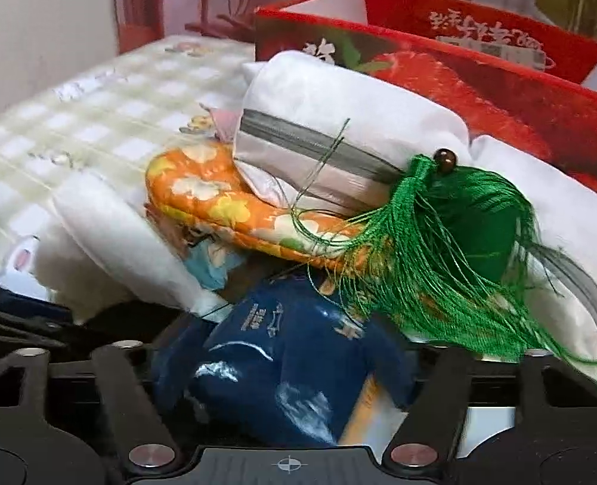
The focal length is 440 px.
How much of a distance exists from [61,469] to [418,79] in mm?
317

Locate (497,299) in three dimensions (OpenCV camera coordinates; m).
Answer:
(0.095, 0.028, 0.198)

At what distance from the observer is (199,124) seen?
45.8 cm

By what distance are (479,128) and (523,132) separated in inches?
1.30

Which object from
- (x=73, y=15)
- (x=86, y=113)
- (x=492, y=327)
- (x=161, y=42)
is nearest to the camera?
(x=492, y=327)

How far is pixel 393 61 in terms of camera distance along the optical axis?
12.01 inches

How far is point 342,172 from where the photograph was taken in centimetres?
22.3

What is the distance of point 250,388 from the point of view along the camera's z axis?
0.461 ft

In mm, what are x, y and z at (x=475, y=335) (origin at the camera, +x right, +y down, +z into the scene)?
(81, 43, 192)

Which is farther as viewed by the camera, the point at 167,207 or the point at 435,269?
the point at 167,207

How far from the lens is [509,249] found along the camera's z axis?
0.196 metres

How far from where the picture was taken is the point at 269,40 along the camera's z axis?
346 millimetres

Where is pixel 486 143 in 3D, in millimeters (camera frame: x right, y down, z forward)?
(113, -58, 247)

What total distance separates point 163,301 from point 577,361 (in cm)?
22.8

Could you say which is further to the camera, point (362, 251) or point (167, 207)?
point (167, 207)

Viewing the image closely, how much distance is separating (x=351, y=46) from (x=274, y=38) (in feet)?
0.230

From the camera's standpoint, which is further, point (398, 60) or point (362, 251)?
point (398, 60)

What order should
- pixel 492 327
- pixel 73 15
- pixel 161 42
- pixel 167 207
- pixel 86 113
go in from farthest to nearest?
1. pixel 73 15
2. pixel 161 42
3. pixel 86 113
4. pixel 167 207
5. pixel 492 327

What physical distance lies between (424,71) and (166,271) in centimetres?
22.2

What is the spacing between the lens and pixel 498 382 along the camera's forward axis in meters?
0.084

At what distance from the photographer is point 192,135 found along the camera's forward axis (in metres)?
0.440

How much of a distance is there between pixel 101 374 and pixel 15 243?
29.3 centimetres

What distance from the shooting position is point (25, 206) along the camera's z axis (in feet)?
1.116
